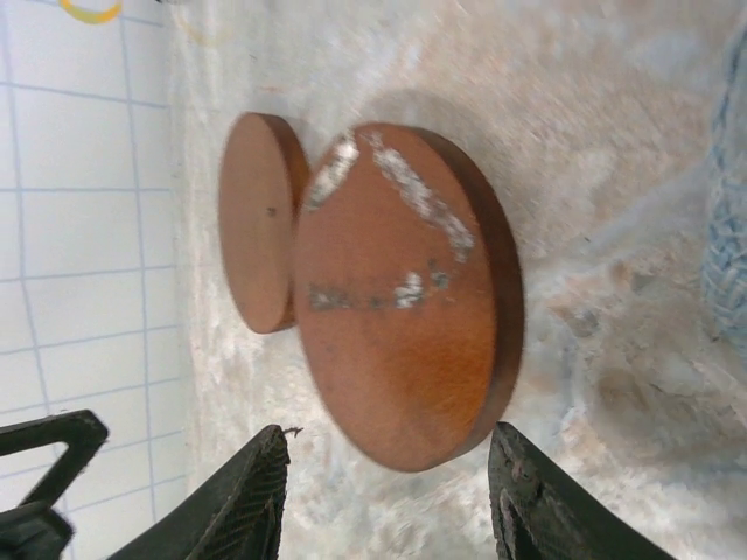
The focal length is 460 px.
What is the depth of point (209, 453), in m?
0.406
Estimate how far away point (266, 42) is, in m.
0.223
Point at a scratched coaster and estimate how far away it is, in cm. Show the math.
Position in the image: (409, 292)
Endpoints: (409, 128), (409, 470)
Size in the image = 470 - 128 = 342 px
Actual size ≈ 9.9 cm
Distance = focal length × actual size / size in the image = 460 × 9.9 / 342 = 13.3 cm
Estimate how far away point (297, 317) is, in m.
0.193
